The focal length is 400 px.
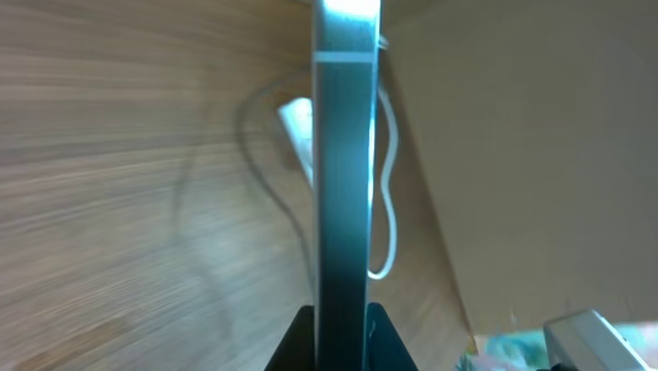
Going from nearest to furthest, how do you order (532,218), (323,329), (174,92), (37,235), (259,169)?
(323,329)
(37,235)
(174,92)
(259,169)
(532,218)

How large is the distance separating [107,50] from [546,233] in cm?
84.8

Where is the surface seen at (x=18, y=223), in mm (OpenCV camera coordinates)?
(-236, 29, 307)

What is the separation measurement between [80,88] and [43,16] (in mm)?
68

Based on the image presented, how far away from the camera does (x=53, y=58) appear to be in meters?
0.354

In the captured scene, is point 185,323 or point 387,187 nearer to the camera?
point 185,323

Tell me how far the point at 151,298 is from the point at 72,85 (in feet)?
0.677

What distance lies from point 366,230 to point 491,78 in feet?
2.884

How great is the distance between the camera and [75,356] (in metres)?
0.314

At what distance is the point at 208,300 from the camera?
1.371ft

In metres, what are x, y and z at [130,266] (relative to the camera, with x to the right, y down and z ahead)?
(-0.180, 0.073, 0.364)

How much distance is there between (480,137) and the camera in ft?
2.854

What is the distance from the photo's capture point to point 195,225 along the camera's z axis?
0.426 meters

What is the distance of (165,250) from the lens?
394 mm

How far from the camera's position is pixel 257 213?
50.2 cm

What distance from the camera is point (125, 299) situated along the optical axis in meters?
0.353

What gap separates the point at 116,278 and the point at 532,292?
2.769 ft

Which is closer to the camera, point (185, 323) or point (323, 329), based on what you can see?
point (323, 329)

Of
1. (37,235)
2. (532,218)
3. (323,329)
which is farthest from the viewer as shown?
(532,218)

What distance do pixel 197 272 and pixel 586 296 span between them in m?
0.803

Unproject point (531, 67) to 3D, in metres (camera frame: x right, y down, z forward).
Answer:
(0.413, -0.240, 0.792)

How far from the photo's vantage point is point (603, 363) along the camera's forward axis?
153 mm
